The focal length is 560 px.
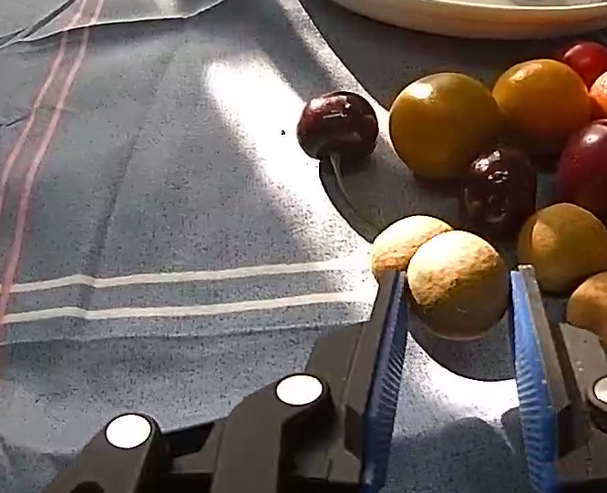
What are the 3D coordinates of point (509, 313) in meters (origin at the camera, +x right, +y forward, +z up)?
(0.045, 0.119, -0.016)

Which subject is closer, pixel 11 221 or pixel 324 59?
pixel 11 221

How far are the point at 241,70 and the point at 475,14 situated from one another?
10.9cm

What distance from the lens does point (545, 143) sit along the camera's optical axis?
0.594ft

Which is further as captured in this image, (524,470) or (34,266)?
(34,266)

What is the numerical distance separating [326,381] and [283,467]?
2.2 cm

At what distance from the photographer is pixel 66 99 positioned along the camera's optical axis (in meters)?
0.249

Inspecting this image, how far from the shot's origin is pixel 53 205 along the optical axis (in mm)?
208

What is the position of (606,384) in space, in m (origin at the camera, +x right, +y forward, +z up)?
(0.044, 0.074, -0.023)

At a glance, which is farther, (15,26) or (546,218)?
(15,26)

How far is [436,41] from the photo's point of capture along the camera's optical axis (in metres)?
0.242

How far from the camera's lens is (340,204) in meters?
0.195

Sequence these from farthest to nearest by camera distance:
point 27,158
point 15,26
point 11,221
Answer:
1. point 15,26
2. point 27,158
3. point 11,221

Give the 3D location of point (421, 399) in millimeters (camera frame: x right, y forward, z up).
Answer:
(29, 141, -40)

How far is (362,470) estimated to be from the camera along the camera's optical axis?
7.4 cm

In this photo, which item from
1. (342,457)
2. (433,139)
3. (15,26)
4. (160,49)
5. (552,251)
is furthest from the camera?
(15,26)

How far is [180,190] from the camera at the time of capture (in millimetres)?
207

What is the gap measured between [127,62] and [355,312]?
178 millimetres

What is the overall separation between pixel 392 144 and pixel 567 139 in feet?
0.205

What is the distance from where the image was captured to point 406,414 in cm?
13.4

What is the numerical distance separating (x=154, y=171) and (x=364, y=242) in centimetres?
8.8

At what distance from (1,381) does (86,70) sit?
0.164 metres

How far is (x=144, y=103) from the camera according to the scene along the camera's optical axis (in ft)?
0.791
